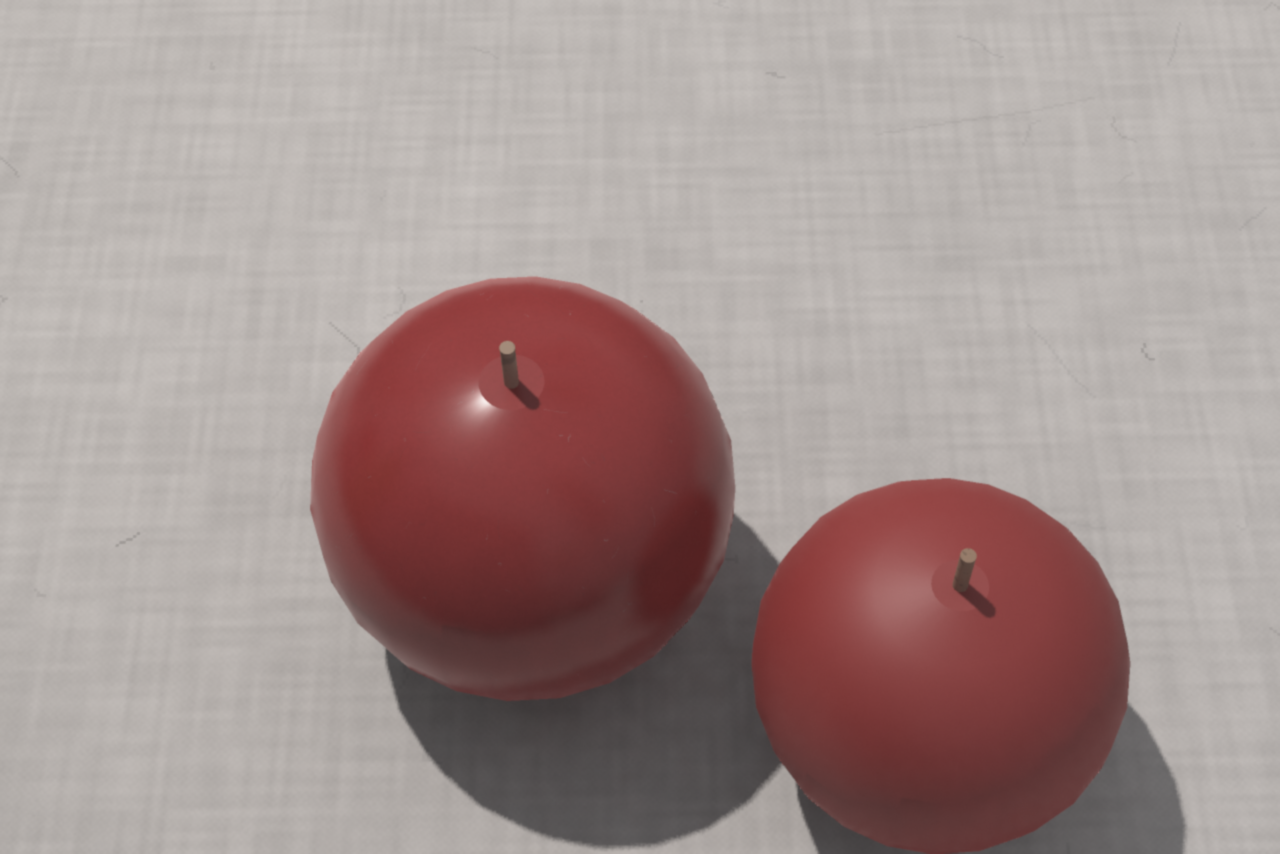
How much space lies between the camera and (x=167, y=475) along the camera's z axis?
39.8 cm

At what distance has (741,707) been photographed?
1.215ft

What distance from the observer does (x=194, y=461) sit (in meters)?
0.400

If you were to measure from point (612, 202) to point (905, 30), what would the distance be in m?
0.084

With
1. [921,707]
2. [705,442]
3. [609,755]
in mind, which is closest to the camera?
[921,707]

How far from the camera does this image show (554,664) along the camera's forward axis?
0.332 metres

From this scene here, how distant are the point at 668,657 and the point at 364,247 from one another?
117 mm

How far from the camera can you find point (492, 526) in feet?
1.046

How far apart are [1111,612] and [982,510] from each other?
1.07 inches

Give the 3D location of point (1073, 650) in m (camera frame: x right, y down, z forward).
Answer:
(0.069, 0.036, 0.317)

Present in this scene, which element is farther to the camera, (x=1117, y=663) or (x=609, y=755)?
(x=609, y=755)

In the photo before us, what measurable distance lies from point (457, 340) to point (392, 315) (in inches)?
3.50

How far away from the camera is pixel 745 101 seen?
0.448 metres

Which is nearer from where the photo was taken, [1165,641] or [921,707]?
[921,707]

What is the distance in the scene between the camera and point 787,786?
0.362 metres

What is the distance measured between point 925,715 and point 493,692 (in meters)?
0.077

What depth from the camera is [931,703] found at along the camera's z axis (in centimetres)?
31.2

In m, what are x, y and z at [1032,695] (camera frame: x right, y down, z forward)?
(0.062, 0.042, 0.313)

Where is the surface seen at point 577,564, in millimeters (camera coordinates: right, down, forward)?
(-10, 22, 321)

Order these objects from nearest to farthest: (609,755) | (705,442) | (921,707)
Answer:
(921,707), (705,442), (609,755)

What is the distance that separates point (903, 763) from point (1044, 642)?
0.030m

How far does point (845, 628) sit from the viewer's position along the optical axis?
0.319 metres

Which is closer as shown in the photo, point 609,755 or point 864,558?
point 864,558
